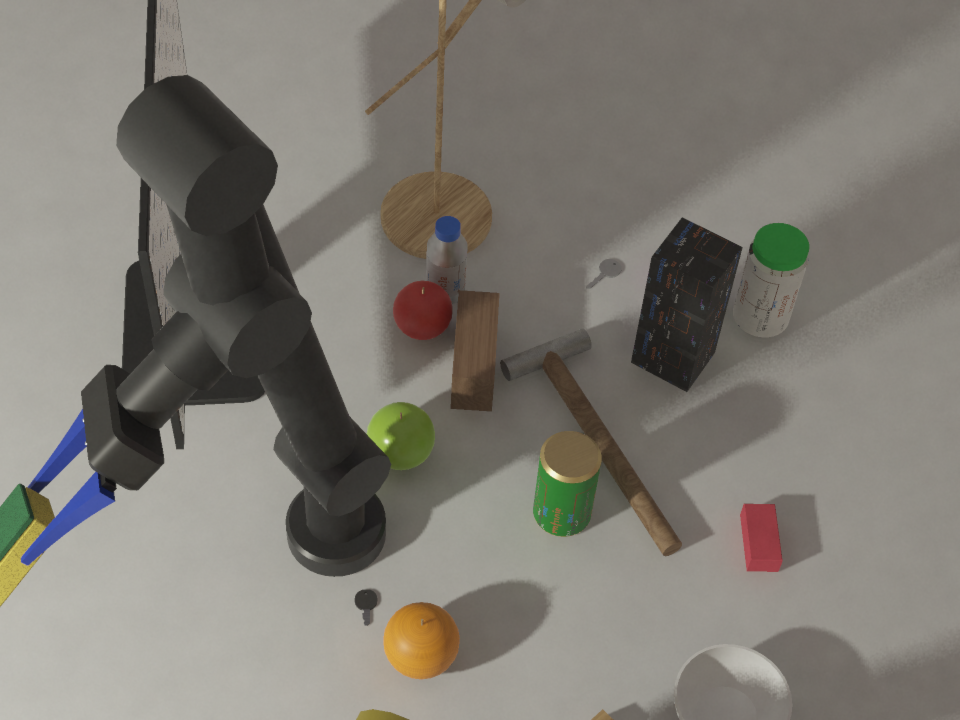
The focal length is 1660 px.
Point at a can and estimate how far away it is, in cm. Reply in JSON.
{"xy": [566, 483], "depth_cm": 175.5}
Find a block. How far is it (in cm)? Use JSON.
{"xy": [475, 351], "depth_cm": 191.5}
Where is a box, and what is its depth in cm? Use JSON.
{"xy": [685, 303], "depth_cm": 185.6}
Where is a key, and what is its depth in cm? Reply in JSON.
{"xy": [606, 271], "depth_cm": 207.3}
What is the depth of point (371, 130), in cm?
220.3
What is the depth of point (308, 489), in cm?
169.3
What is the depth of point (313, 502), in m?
1.74
